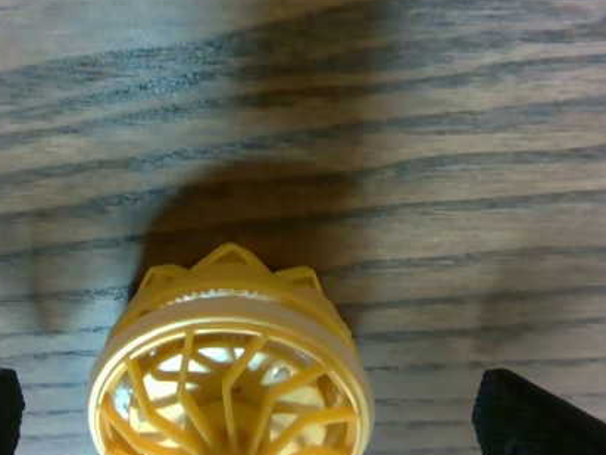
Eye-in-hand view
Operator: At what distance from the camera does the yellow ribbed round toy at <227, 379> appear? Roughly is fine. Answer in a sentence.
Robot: The range from the camera to the yellow ribbed round toy at <227, 379> is 7 cm.
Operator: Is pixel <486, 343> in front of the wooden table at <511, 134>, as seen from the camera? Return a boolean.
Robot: false
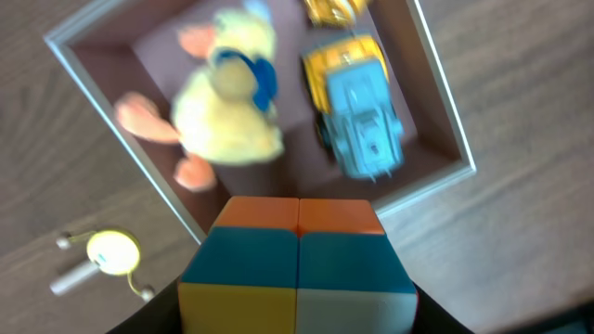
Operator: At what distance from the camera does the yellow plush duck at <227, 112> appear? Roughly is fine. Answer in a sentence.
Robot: The range from the camera to the yellow plush duck at <227, 112> is 21 cm.
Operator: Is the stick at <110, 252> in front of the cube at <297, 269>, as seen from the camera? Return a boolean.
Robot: false
